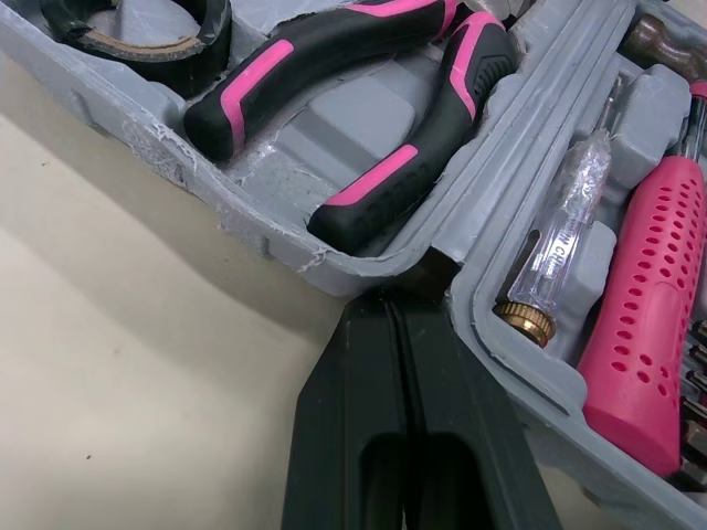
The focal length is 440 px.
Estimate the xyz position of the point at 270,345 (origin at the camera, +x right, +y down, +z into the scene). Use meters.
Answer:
(-0.018, 0.017, 0.095)

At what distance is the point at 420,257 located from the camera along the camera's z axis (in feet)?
0.296

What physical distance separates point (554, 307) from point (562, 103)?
0.222 ft

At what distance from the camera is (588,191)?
11.7 cm

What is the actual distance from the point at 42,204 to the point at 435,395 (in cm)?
9.4

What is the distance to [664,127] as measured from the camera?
0.464 feet

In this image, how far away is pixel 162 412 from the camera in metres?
0.085

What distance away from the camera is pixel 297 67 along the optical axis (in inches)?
4.26

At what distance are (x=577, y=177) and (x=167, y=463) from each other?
0.397 feet

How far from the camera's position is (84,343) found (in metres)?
0.087

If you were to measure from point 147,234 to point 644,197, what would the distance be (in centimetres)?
13.7

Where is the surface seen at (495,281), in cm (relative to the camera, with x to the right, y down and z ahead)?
(3.0, 0.3, 9.1)

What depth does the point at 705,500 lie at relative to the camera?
0.087 metres

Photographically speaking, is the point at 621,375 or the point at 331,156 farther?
the point at 331,156

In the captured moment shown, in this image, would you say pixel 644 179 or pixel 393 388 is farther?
pixel 644 179

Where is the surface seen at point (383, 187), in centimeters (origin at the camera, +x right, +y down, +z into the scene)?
(0.7, -1.7, 9.7)

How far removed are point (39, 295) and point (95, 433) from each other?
0.102 ft

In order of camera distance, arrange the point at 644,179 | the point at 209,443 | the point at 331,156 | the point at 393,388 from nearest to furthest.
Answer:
the point at 393,388
the point at 209,443
the point at 331,156
the point at 644,179

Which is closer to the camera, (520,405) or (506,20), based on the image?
(520,405)

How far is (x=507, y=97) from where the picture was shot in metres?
0.125

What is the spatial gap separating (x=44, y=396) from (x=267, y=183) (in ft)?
0.207

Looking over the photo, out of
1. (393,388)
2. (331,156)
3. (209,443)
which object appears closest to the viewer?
(393,388)

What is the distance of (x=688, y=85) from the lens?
161 millimetres
